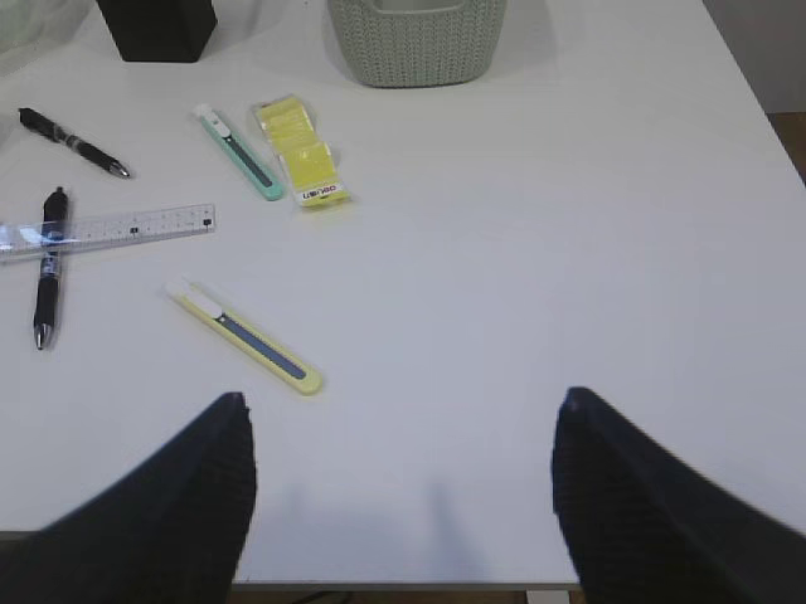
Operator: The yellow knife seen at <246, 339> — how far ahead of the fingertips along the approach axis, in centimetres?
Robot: 23.3 cm
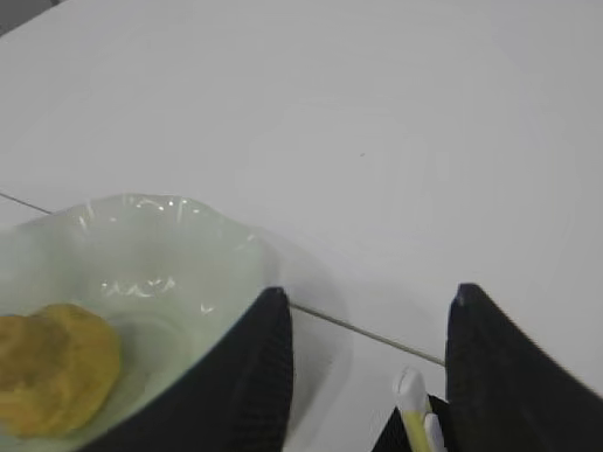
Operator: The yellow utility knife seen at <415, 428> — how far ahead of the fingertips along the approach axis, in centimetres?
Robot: 6.8 cm
